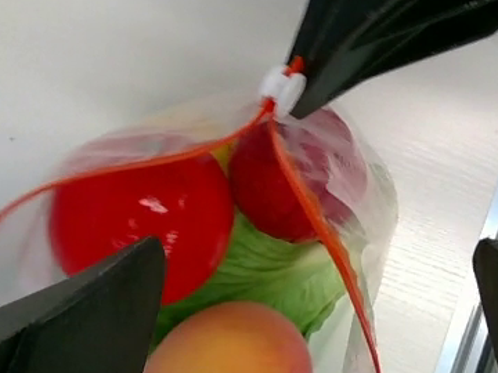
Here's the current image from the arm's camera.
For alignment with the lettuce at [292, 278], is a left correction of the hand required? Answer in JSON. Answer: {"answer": true}
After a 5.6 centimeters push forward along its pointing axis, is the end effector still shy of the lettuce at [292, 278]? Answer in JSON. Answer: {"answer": true}
